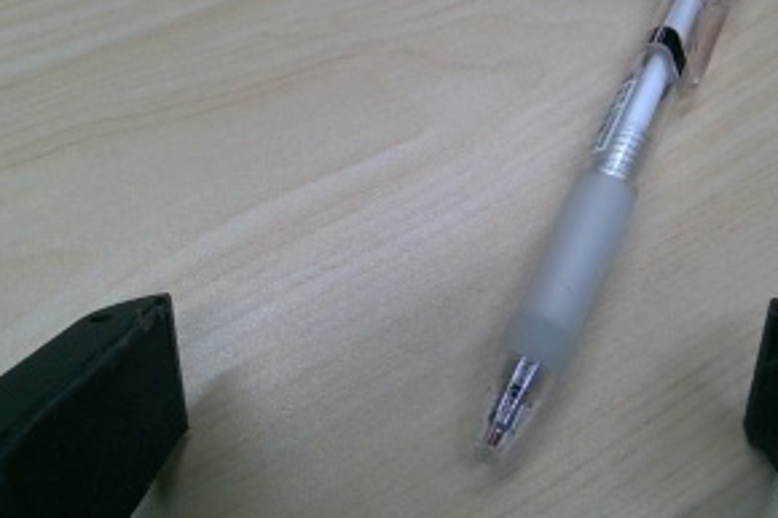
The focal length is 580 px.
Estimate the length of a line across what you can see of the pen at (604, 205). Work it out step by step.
True size: about 1.1 cm
Endpoints: (573, 190), (628, 217)
Size in the image = sqrt((628 - 573)^2 + (217 - 190)^2) = 61 px
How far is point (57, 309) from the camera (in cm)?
10.7
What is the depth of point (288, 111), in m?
0.128
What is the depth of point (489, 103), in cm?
12.8
